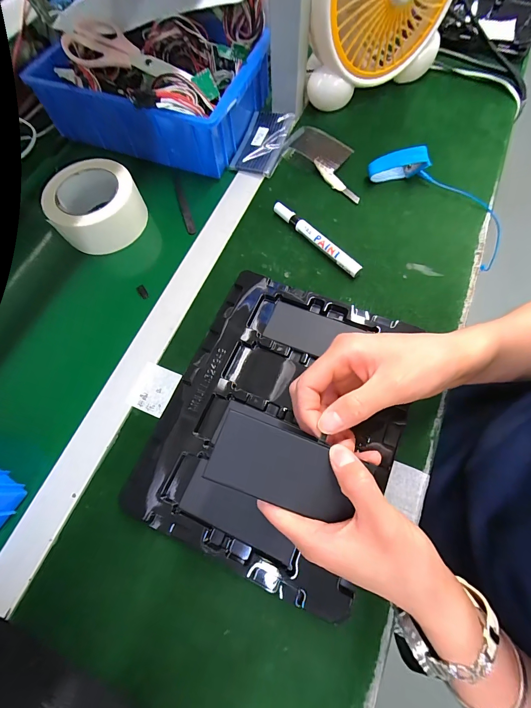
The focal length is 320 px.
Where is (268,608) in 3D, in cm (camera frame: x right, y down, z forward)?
(0.3, 21.5, 27.0)

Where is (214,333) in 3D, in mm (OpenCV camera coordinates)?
(-56, -23, 351)

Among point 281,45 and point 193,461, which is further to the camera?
point 281,45

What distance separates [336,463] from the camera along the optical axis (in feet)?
0.691

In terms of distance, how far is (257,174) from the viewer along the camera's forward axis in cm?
44.4

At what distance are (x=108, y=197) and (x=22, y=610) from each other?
1.425ft

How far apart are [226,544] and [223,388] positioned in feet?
0.455

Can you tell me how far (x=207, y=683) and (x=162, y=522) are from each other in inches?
4.86

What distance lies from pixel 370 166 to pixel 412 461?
36.8 centimetres

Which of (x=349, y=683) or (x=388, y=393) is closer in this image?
(x=388, y=393)

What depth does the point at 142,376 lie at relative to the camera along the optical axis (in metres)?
0.352

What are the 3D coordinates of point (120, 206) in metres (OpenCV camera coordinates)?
(-0.172, -0.175, 0.381)

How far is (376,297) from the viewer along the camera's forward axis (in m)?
0.373

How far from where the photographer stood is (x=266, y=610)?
270mm

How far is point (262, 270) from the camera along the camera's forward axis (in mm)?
396

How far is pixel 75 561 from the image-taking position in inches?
11.42

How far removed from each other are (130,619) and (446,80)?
802 mm

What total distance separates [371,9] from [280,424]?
1.705 feet

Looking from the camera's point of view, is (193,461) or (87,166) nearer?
(193,461)

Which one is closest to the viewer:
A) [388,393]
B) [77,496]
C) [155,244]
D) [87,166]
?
[388,393]

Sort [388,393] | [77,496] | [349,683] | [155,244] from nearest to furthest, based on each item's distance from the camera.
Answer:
1. [388,393]
2. [349,683]
3. [77,496]
4. [155,244]

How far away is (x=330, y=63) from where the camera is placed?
0.432 metres

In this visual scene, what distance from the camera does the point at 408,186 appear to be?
0.434m
